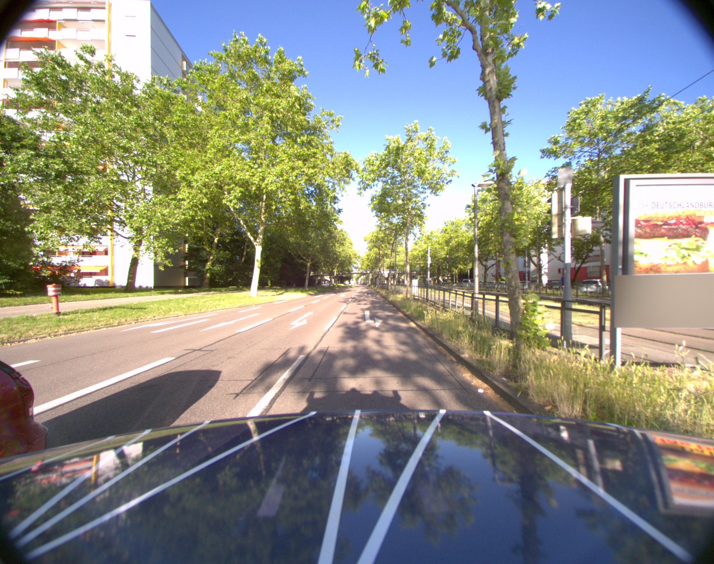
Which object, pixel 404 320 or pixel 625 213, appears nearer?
pixel 625 213

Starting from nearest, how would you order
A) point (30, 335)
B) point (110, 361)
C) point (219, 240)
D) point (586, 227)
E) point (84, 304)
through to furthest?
point (586, 227)
point (110, 361)
point (30, 335)
point (84, 304)
point (219, 240)

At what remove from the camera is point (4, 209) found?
13.7 meters

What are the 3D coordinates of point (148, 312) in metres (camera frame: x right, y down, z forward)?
(-10.37, 1.39, 12.37)

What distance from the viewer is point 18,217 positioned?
551 inches

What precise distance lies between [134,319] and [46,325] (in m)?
2.47

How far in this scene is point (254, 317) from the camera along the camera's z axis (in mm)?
12857

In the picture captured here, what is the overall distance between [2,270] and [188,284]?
3024cm

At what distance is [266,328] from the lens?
9.76 m

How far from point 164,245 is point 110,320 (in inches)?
334

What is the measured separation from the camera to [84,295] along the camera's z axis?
16.9 m

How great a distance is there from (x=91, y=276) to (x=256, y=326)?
42.1 m

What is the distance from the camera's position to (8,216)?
614 inches

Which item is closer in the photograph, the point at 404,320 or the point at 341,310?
the point at 404,320

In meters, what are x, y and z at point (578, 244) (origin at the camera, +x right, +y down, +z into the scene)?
(4.85, -0.88, 5.52)

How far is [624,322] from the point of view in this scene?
319cm

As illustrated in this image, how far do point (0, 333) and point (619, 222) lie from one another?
15236 mm

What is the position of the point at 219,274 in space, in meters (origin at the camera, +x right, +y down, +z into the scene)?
(-19.72, -1.51, 35.54)

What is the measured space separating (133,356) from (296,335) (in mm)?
4142

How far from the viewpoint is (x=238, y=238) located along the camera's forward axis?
116 feet

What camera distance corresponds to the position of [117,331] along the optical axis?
31.2 ft

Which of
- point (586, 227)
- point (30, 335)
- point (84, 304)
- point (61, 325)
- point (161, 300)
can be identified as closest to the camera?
point (586, 227)

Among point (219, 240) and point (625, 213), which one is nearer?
point (625, 213)
